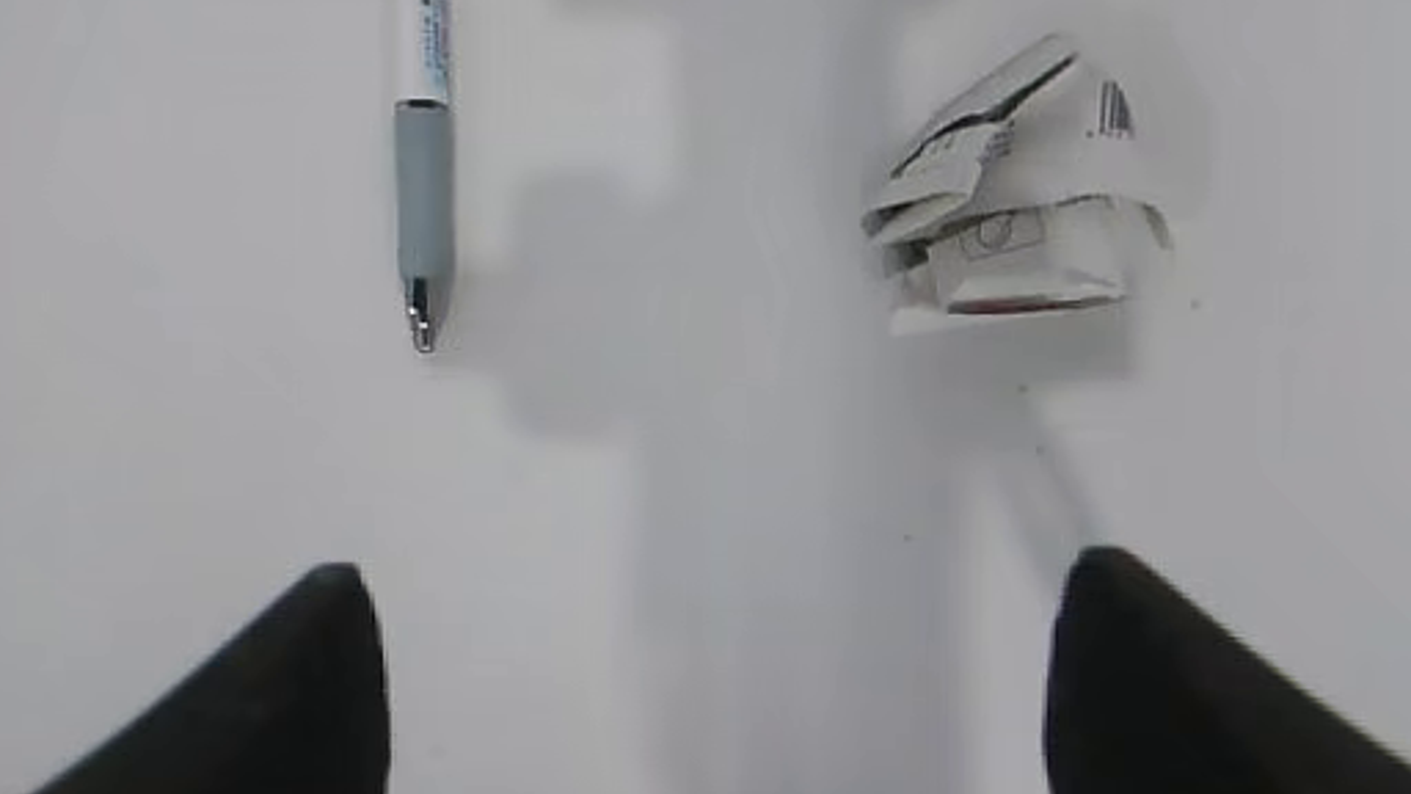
Not the pixel distance, the real one: how far is the waste paper at (x=1018, y=205) from the blue pen at (x=414, y=37)? Give it in millimeters. Number only.

133

For a 30 millimetres opening, is the waste paper narrow enough?

no

